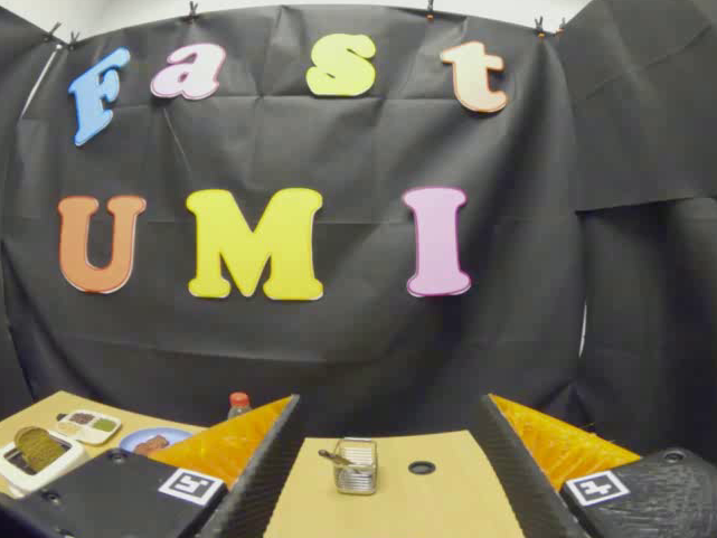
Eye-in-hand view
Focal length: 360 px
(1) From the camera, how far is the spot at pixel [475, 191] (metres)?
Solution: The depth is 0.863 m.
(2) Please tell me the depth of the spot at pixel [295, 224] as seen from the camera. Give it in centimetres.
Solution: That's 88.5 cm.
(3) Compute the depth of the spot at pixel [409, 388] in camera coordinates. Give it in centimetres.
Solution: The spot at pixel [409, 388] sits about 89.9 cm away.
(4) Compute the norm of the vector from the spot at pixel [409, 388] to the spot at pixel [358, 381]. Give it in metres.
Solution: Looks like 0.137 m.
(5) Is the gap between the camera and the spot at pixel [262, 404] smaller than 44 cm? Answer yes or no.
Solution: No.
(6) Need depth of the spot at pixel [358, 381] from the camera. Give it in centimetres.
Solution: 89.0 cm, roughly.
